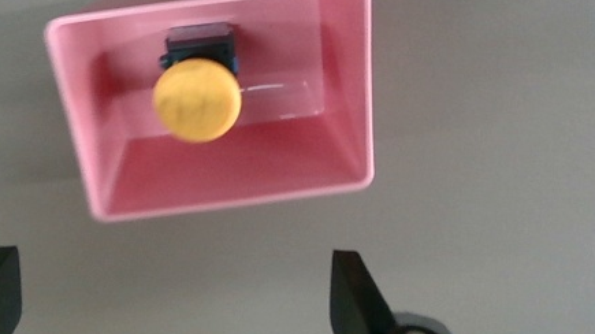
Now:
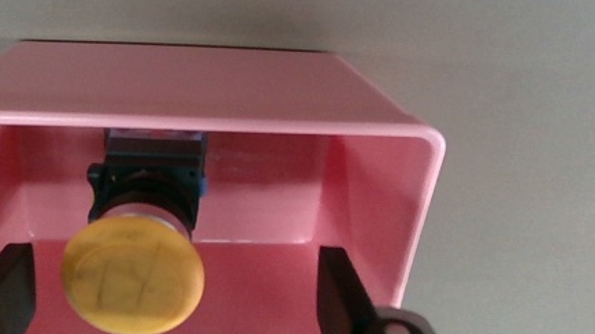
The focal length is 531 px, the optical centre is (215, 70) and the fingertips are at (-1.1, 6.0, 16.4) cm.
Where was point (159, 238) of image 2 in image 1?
[208, 67]
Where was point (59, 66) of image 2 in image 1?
out of view
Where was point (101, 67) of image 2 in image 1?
out of view
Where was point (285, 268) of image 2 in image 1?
[307, 129]
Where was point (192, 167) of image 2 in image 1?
[224, 47]
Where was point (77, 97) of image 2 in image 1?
[148, 2]
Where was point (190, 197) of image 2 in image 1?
[226, 61]
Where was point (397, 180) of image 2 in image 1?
[350, 23]
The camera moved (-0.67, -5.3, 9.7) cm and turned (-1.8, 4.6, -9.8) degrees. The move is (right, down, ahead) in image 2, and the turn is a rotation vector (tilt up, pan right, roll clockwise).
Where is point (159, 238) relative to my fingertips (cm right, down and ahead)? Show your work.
Same point in image 1: (208, 67)
Lens distortion: small
Without the rotation = (208, 67) rotated by (1.8, -4.6, 9.8) degrees = (167, 46)
Parallax in y = 46 - 238 = -192 px
Pixels from centre = 46 - 70 = -24 px
Depth = (focal length · move down - pixels from centre · move ahead) / parallax = (531 · (-5.3) - (-24) · 9.7) / (-192) = (-2814.3 - (-232.8)) / (-192) = -2581.5 / (-192) = 13.4 cm
Right of the camera = (x - centre x) · depth / focal length = (159 - 215) · 13.4 / 531 = -1.4 cm
Down from the camera = (y - centre y) · depth / focal length = (238 - 70) · 13.4 / 531 = 4.2 cm
From the fingertips = (right, down, depth) - fingertips = (-1.4, 4.2, 13.4) - (-1.1, 6.0, 16.4) = (-0.3, -1.8, -3.0) cm
Between the fingers? no
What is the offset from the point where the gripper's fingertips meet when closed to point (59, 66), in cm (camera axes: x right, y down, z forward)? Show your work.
Same point in image 1: out of view, so can't triangulate
Estimated depth ≈ 17.1 cm
Right of the camera = (x - centre x) · depth / focal length = (59 - 215) · 17.1 / 531 = -5.0 cm
Down from the camera = (y - centre y) · depth / focal length = (66 - 70) · 17.1 / 531 = -0.1 cm
From the fingertips = (right, down, depth) - fingertips = (-5.0, -0.1, 17.1) - (-1.1, 6.0, 16.4) = (-3.9, -6.1, 0.7) cm
Between the fingers? no
